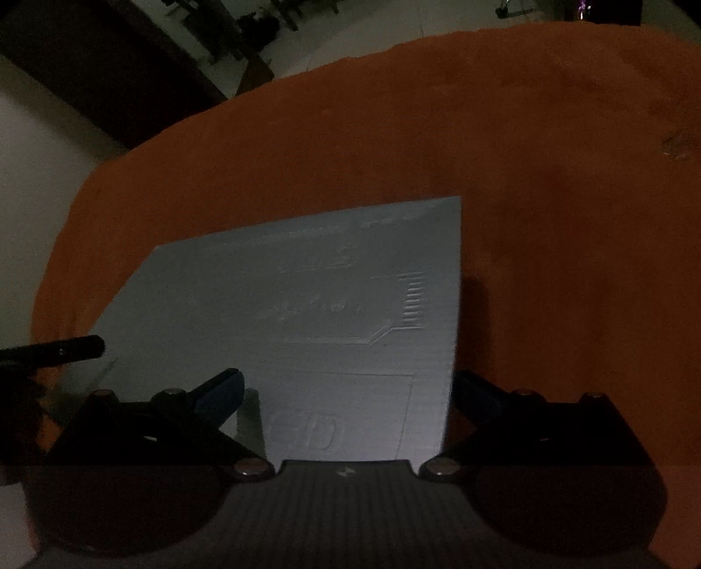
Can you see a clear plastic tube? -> nope
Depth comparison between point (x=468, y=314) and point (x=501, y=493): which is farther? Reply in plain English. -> In terms of distance to the camera, between point (x=468, y=314) and point (x=501, y=493) the larger belongs to point (x=468, y=314).
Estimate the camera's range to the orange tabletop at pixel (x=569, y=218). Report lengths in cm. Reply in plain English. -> The orange tabletop at pixel (x=569, y=218) is at a depth of 30.5 cm.
